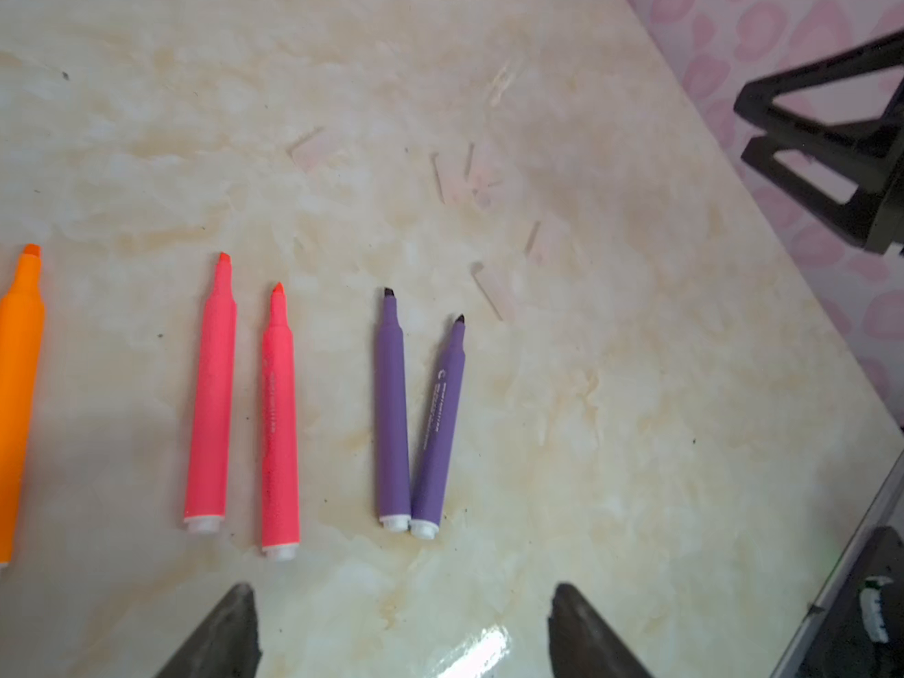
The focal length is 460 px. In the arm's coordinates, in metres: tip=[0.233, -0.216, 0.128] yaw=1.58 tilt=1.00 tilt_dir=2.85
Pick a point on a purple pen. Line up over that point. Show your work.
Purple pen: pixel (428, 494)
Where the gripper would land: (272, 606)
Error right in the picture ≈ 0.067 m
Error up in the picture ≈ 0.045 m
Picture right, in the arm's axes = (cos(yaw), sin(yaw)) = (cos(1.58), sin(1.58)) = (-0.009, 1.000)
Picture up, in the arm's axes = (-sin(yaw), cos(yaw)) = (-1.000, -0.009)
Move = error right · picture right + error up · picture up = 0.067 · (-0.009, 1.000) + 0.045 · (-1.000, -0.009) = (-0.046, 0.067) m
Target = tip + move = (0.233, -0.216) + (-0.046, 0.067) = (0.187, -0.149) m
Length of the move = √((-0.046)² + 0.067²) = 0.081 m
Lined up already (within 0.02 m)? 0.081 ≥ 0.02, so no
